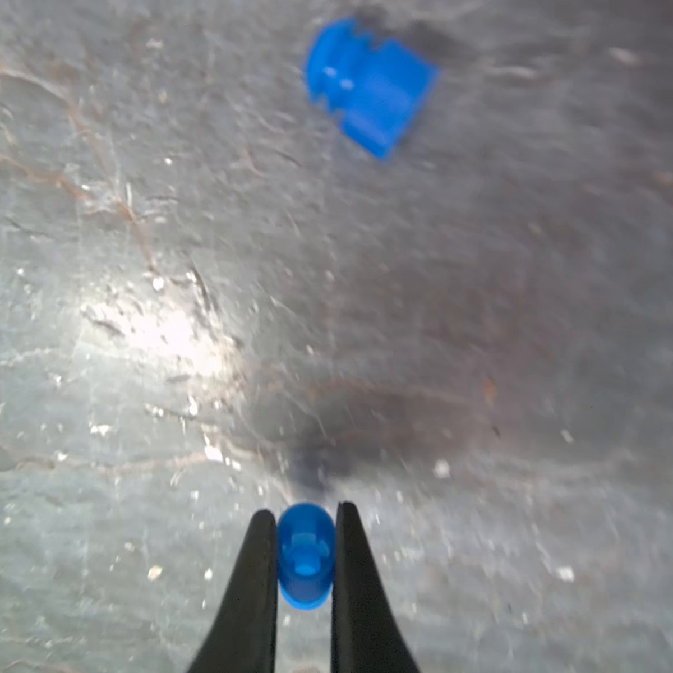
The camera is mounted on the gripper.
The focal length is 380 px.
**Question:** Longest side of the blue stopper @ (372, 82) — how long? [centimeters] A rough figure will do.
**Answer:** Around 2 cm long.

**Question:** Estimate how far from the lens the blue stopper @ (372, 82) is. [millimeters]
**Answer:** About 63 mm from the camera.

